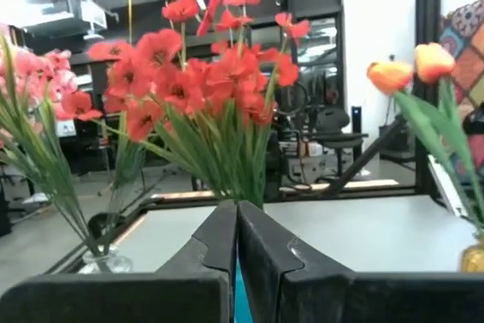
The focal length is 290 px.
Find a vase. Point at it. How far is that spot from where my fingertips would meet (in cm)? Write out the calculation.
Where the fingertips would meet: at (235, 215), depth ≈ 11.0 cm
Vase: at (110, 263), depth ≈ 37.3 cm
Ahead = object depth - fingertip depth = 37.3 - 11.0 = 26.3 cm
Right of the fingertips ≈ -13.6 cm
Down from the fingertips ≈ 10.8 cm
Total distance = √(ahead² + right² + down²) = √(26.3² + (-13.6)² + 10.8²) = 31.5 cm
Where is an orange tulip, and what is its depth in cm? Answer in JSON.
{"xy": [435, 59], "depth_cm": 33.4}
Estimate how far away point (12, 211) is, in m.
3.789
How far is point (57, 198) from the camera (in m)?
0.343
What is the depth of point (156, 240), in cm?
63.1
